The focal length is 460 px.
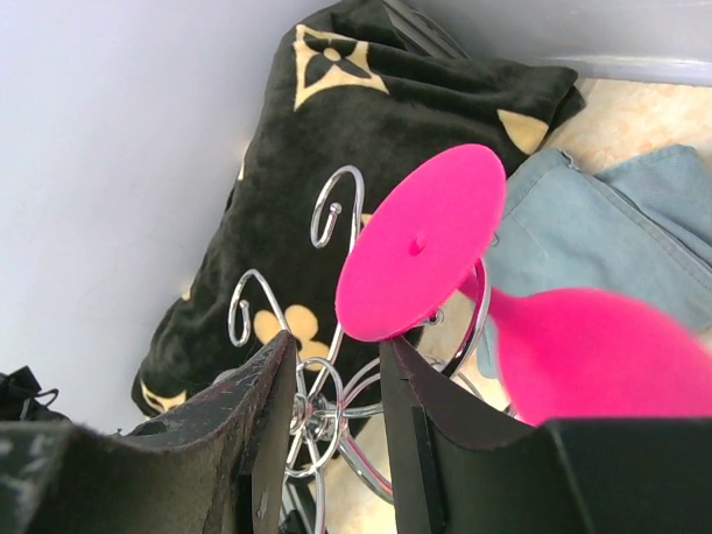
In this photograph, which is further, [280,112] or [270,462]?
[280,112]

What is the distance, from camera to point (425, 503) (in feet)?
0.233

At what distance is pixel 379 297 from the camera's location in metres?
0.166

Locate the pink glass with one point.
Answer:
(420, 244)

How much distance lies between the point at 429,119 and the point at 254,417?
1.626 ft

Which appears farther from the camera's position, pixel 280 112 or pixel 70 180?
pixel 70 180

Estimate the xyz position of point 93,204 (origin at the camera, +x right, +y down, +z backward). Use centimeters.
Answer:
(-36.3, -8.6, -62.5)

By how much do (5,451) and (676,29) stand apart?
1.808 feet

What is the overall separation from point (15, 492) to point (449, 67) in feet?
1.924

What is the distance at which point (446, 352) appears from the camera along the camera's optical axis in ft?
1.922

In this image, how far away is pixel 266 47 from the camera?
2.084ft

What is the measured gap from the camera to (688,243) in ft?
1.201

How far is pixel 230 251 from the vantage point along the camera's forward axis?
593mm

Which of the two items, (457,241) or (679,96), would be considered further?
(679,96)

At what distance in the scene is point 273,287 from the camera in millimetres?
561

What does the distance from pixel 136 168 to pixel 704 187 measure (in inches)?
25.53

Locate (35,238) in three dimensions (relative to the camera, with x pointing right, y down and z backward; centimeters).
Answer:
(-43.7, -3.9, -61.3)

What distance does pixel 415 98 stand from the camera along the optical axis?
52.8cm
